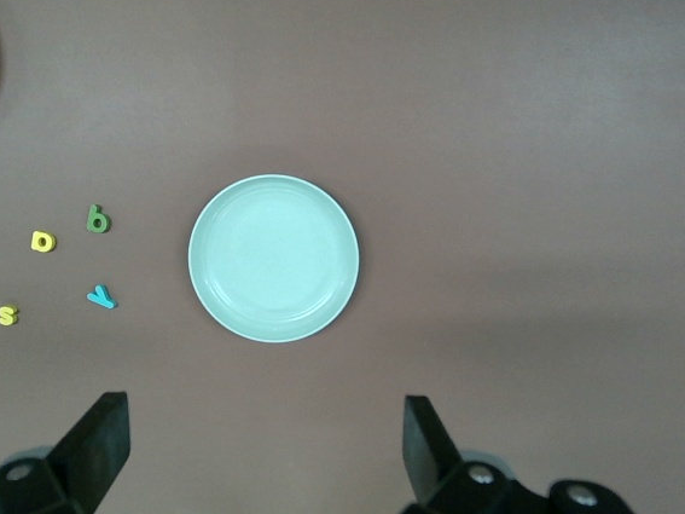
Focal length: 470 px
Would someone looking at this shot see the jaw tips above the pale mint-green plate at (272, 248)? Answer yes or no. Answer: No.
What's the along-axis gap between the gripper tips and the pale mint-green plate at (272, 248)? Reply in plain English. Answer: The approach depth from the fingertips to the pale mint-green plate at (272, 248) is about 400 millimeters.
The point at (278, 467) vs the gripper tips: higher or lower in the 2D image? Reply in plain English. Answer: The point at (278, 467) is lower in the 2D image.
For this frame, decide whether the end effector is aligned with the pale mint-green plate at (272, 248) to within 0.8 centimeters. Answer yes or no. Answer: no
